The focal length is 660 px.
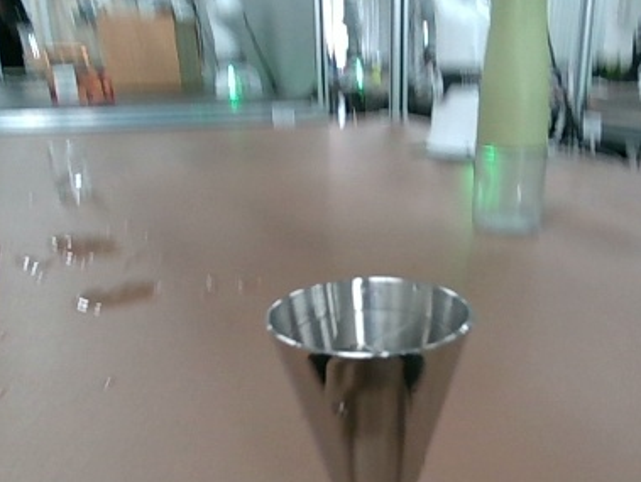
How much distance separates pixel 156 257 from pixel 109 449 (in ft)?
1.002

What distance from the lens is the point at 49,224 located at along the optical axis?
0.733m

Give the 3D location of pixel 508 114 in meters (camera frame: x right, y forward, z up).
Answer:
(0.179, 0.617, 0.121)

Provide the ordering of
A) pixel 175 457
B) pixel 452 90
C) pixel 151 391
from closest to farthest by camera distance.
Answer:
pixel 175 457
pixel 151 391
pixel 452 90

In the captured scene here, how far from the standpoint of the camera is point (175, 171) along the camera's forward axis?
1.050m

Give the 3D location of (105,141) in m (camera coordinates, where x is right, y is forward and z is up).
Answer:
(-0.430, 1.402, 0.199)

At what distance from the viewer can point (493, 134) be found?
24.72 inches

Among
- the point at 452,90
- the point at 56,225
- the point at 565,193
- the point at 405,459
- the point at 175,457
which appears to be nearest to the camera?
the point at 405,459

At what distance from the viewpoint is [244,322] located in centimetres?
44.7

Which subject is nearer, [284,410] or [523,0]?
[284,410]

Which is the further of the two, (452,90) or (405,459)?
(452,90)

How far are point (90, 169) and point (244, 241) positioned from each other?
0.531 m

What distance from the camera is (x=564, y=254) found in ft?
1.857

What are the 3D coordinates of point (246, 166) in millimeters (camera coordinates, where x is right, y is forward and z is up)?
(-115, 1076, 117)

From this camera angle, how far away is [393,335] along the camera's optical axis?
0.655 feet

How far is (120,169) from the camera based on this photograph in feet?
3.469

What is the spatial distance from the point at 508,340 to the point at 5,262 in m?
0.437

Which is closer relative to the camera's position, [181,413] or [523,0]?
[181,413]

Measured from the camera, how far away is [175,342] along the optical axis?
1.367ft

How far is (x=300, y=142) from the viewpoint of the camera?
134.7cm

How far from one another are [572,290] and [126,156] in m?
0.906

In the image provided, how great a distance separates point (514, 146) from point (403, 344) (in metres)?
0.471

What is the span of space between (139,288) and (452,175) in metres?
0.578
